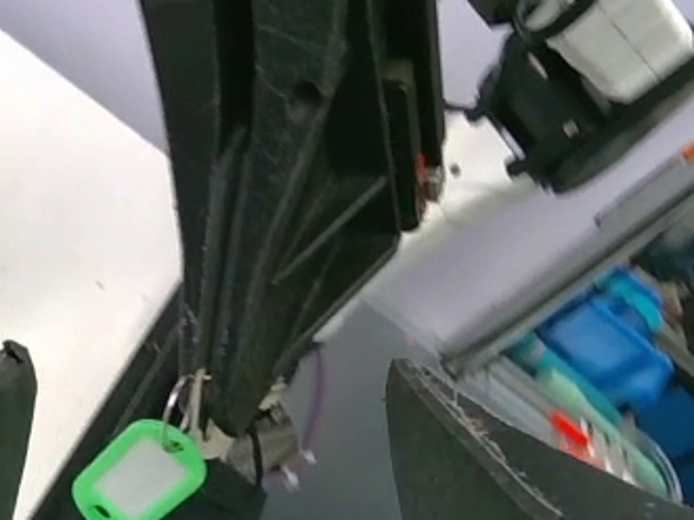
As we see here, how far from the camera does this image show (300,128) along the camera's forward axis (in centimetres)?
18.8

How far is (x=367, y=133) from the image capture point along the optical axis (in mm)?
215

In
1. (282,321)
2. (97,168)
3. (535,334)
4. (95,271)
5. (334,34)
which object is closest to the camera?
(334,34)

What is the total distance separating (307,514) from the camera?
27.82 inches

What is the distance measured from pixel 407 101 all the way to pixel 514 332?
29.09 inches

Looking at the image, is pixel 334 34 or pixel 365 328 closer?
pixel 334 34

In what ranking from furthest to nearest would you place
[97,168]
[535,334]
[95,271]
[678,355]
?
[678,355]
[535,334]
[97,168]
[95,271]

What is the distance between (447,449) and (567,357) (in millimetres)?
1110

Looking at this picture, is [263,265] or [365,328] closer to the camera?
[263,265]

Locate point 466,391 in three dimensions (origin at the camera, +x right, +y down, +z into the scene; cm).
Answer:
(13.3, 14.9, 96.2)

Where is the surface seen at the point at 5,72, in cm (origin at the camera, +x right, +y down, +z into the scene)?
(-34.0, -18.8, 78.6)

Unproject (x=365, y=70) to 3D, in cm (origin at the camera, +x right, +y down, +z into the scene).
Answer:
(0.4, -4.6, 20.3)

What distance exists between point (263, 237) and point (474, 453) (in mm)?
103

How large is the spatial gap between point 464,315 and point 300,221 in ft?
2.516

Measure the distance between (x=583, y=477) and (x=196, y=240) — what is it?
124mm

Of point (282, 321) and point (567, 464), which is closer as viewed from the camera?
point (567, 464)

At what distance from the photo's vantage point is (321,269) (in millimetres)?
225

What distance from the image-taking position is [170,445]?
0.189 m

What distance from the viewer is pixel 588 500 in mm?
86

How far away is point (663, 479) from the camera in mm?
1067

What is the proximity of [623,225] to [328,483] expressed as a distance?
14.79 inches

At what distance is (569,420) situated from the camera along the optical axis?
1056 millimetres

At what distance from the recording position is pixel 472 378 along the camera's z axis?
98.2 centimetres
